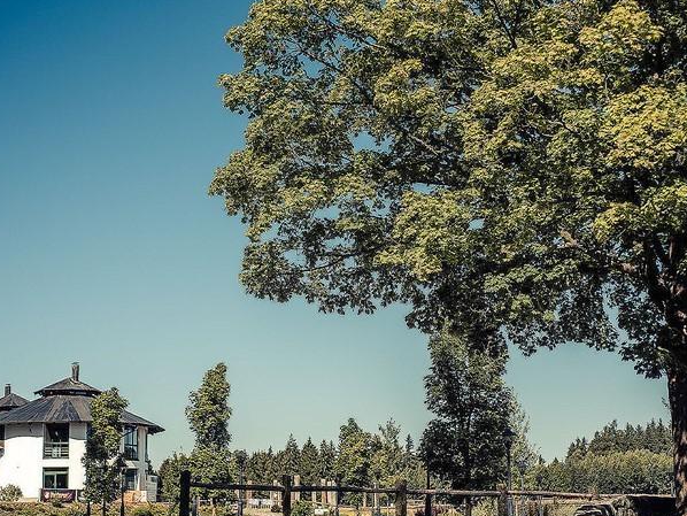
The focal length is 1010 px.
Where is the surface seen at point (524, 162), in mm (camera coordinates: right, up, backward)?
(3862, 2039, -21688)

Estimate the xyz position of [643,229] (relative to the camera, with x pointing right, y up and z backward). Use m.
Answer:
(5.89, 0.56, -20.01)

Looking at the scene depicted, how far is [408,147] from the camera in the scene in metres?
24.7

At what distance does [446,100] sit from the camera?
23.6 m

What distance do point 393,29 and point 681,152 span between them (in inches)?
291

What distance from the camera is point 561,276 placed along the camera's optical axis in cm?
2201

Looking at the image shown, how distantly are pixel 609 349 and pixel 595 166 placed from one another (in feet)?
21.7

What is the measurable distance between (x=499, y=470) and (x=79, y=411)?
4616 cm

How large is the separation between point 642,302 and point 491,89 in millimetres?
7902

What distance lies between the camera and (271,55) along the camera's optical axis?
25986mm

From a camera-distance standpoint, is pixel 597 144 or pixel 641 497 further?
pixel 641 497

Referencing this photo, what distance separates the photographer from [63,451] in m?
77.1

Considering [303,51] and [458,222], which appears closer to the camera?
[458,222]

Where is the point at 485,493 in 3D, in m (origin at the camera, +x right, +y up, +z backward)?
(4.01, -6.67, -28.76)

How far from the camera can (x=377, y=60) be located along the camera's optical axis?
79.6ft

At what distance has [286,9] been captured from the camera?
24.9 metres

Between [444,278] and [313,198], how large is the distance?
362 cm

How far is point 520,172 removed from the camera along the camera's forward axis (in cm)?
2172

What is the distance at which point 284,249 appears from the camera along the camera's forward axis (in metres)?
25.8

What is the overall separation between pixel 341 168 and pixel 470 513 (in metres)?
14.7

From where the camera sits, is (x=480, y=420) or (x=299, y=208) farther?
(x=480, y=420)

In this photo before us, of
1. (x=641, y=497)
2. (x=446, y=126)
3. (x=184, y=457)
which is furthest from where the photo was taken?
(x=184, y=457)

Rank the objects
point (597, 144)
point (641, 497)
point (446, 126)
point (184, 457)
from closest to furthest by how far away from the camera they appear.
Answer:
point (597, 144)
point (446, 126)
point (641, 497)
point (184, 457)
